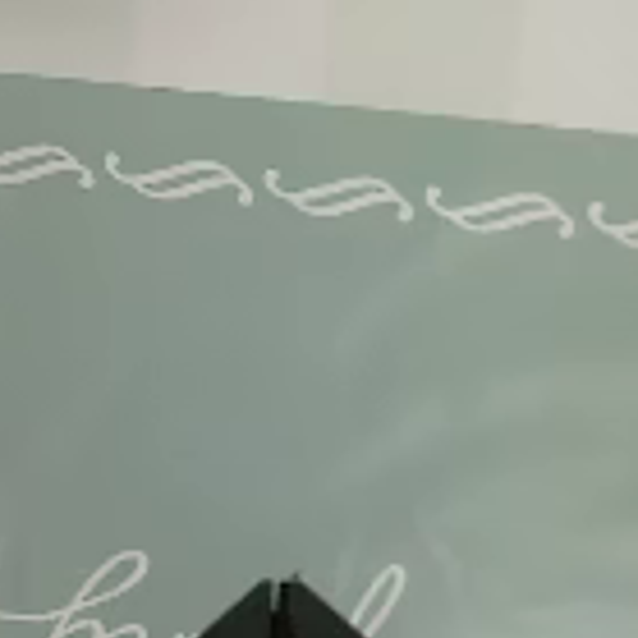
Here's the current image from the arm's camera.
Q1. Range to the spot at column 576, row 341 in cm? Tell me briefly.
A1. Around 26.2 cm.

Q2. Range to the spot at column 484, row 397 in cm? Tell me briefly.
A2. Around 26.6 cm.

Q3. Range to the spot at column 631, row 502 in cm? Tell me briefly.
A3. Around 27.3 cm.

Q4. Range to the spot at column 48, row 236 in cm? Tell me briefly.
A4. Around 25.8 cm.

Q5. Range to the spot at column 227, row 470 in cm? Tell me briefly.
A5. Around 27.4 cm.

